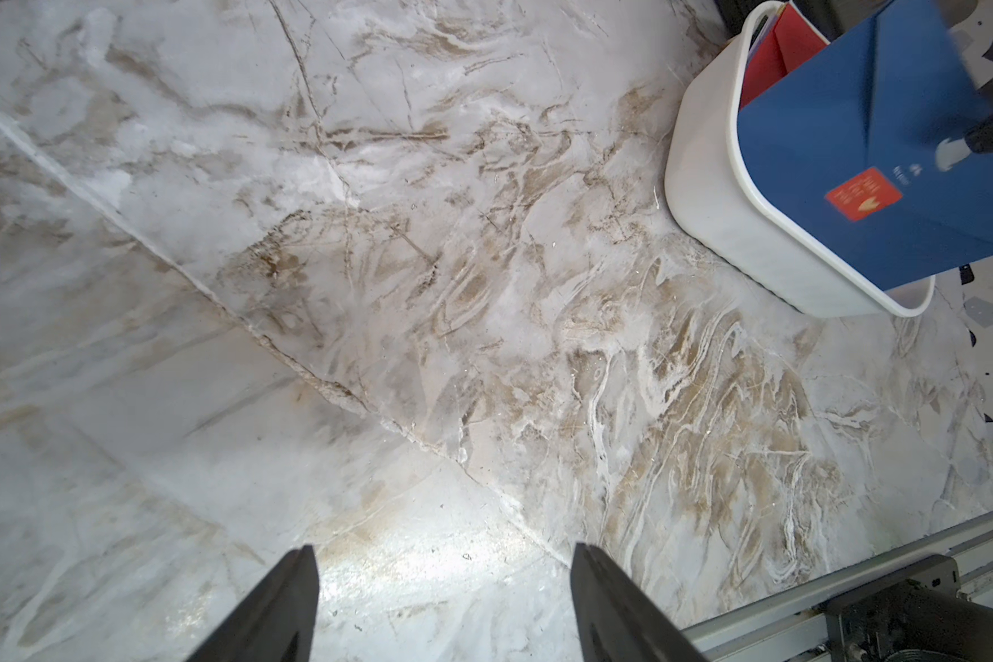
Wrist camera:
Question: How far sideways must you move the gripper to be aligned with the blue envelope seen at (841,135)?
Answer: Just about 26.8 centimeters to the right.

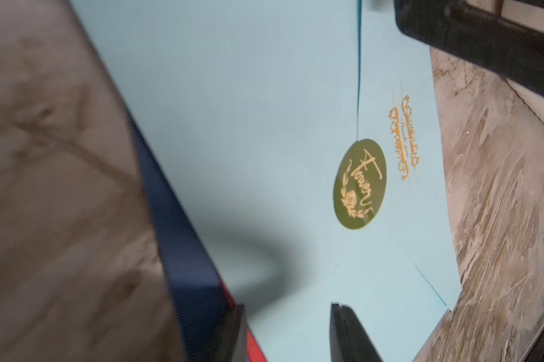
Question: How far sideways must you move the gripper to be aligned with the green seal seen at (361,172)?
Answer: Just about 2.6 centimeters to the right.

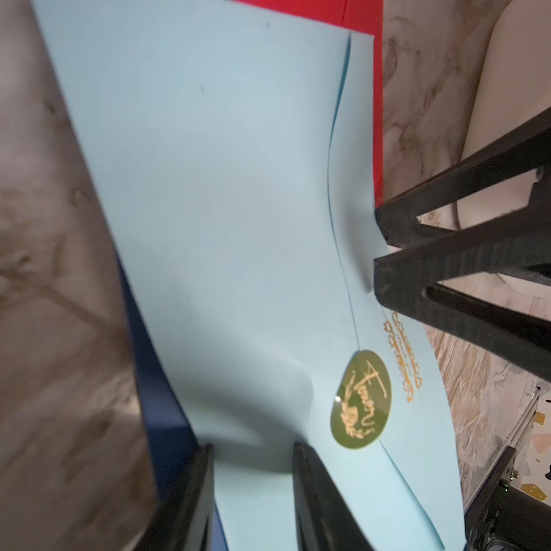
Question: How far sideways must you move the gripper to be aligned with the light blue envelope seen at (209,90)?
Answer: Just about 1.0 centimeters to the left.

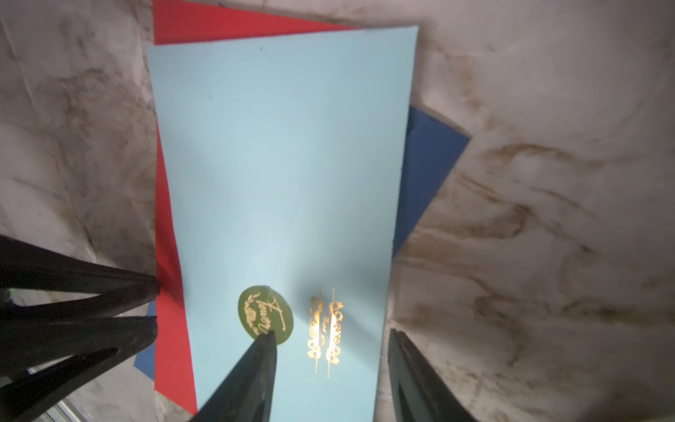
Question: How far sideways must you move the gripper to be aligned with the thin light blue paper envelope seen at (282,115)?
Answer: Just about 2.0 centimeters to the left.

